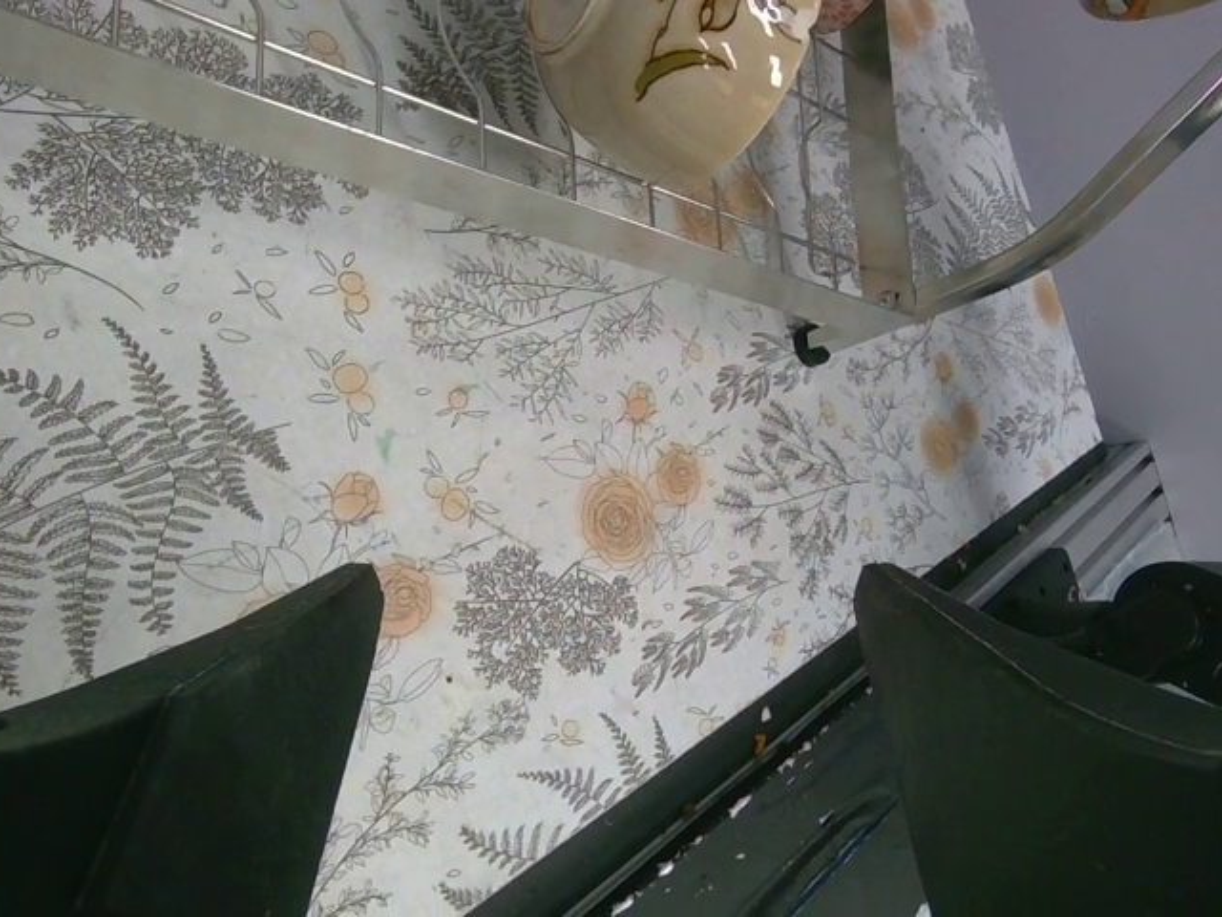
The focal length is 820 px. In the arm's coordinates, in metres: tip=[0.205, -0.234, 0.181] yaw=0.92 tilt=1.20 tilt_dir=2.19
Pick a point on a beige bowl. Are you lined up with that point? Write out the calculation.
Beige bowl: at (667, 71)
Going straight down, the gripper lands at: (326, 608)
Offset right in the image ≈ 0.058 m
Offset up in the image ≈ 0.168 m
Image right, in the arm's axes = (cos(yaw), sin(yaw)) = (cos(0.92), sin(0.92)) = (0.606, 0.796)
Image up, in the arm's axes = (-sin(yaw), cos(yaw)) = (-0.796, 0.606)
Move = offset right × image right + offset up × image up = 0.058 × (0.606, 0.796) + 0.168 × (-0.796, 0.606) = (-0.099, 0.148) m
New position = tip + move = (0.205, -0.234) + (-0.099, 0.148) = (0.106, -0.086) m
Distance to move = √((-0.099)² + 0.148²) = 0.178 m
Lined up (within 0.02 m)? 0.178 ≥ 0.02, so no
